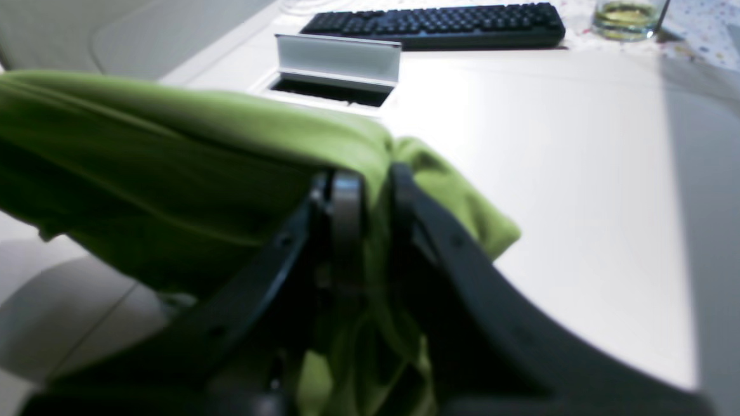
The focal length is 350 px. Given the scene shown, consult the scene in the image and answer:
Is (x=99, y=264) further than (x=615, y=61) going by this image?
No

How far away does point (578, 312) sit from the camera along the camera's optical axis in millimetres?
259

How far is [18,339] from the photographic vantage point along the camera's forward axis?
0.289 meters

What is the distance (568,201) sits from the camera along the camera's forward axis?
328mm

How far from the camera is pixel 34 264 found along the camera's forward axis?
0.343 metres

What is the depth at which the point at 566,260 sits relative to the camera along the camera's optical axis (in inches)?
11.35

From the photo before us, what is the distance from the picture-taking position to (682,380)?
0.223 m

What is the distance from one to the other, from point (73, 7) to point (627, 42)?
0.811 meters

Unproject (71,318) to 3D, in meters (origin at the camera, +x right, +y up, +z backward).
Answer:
(-0.261, -0.097, -0.298)

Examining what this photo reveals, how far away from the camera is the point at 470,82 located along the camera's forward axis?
0.484 metres

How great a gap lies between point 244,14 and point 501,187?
70.2 centimetres

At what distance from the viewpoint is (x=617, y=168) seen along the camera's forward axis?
13.84 inches

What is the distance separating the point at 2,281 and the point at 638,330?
559mm

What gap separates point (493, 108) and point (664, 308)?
0.277 m

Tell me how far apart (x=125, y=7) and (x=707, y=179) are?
2.625ft

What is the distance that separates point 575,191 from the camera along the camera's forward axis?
0.336 m

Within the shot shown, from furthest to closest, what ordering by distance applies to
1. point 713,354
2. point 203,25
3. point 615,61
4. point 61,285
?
1. point 203,25
2. point 615,61
3. point 61,285
4. point 713,354

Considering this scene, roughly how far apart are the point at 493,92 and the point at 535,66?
0.307ft

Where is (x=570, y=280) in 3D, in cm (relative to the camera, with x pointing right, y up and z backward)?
(15.9, -5.8, -27.6)

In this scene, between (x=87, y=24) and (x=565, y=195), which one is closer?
(x=565, y=195)

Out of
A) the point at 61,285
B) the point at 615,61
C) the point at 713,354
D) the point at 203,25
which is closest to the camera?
the point at 713,354

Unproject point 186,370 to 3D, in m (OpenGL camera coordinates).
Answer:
(-0.027, -0.024, -0.050)
